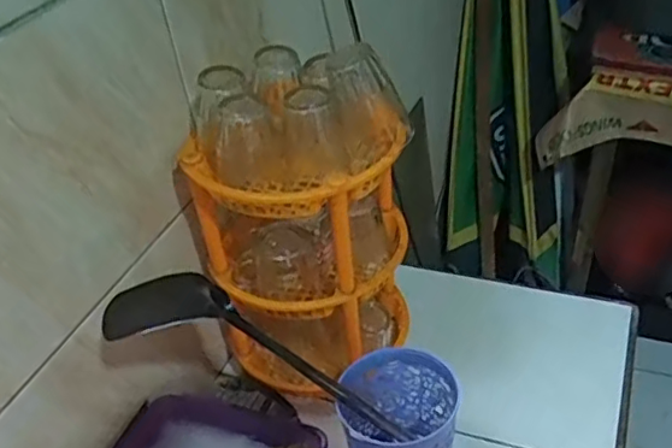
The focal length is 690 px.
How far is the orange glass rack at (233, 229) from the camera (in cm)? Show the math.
Endpoints: (189, 135), (403, 343)
True size ≈ 32.7 cm
Apparent size = sqrt((403 - 189)^2 + (343 - 135)^2) = 298 px
Depth = focal length * true size / apparent size = 690 * 32.7 / 298 = 75.7 cm
